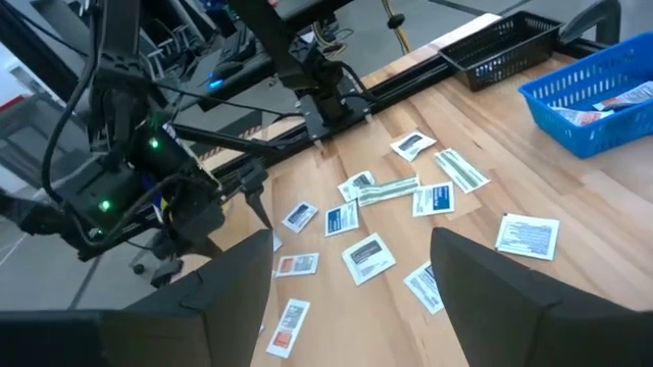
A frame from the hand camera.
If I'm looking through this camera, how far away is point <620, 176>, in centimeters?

Roughly 33.2 cm

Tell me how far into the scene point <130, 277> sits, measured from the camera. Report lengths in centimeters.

Roughly 213.5 cm

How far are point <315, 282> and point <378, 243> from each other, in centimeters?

Roughly 9.1 cm

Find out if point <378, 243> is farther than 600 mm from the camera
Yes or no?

No

